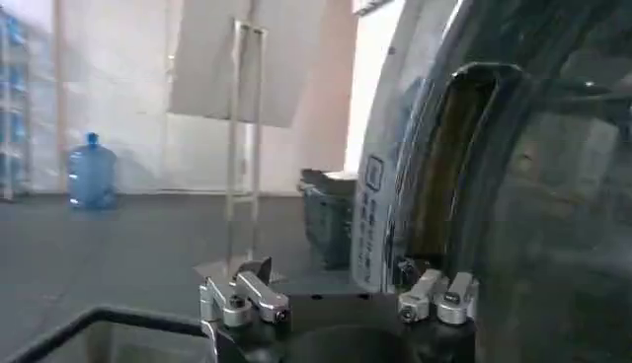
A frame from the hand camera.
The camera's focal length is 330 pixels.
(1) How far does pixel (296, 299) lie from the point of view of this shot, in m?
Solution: ~0.139 meters
